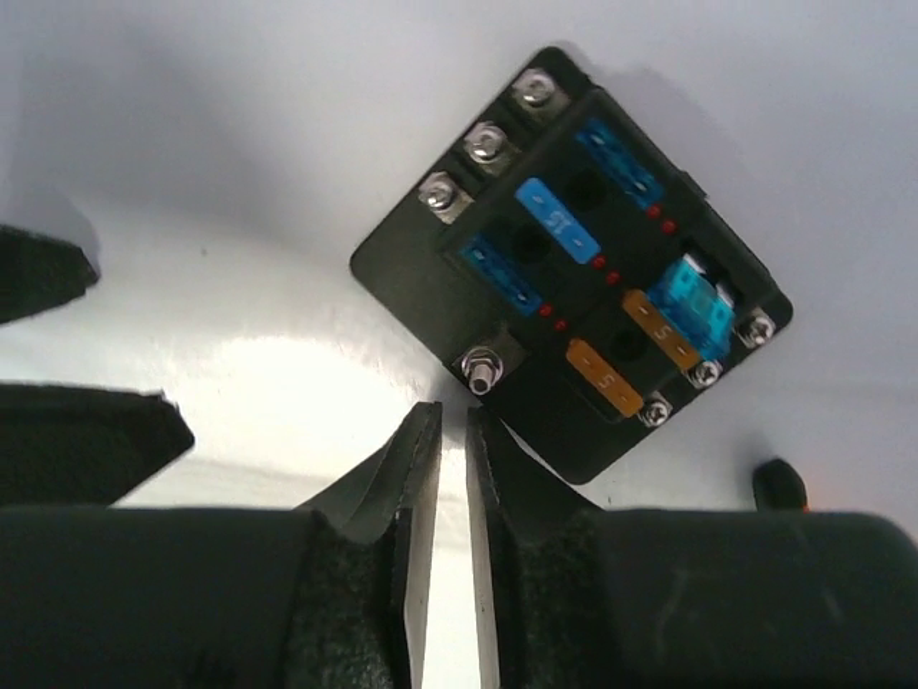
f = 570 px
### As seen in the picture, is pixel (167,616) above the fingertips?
No.

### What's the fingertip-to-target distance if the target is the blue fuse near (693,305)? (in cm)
Roughly 6.8 centimetres.

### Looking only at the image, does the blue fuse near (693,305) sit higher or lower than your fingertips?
Higher.

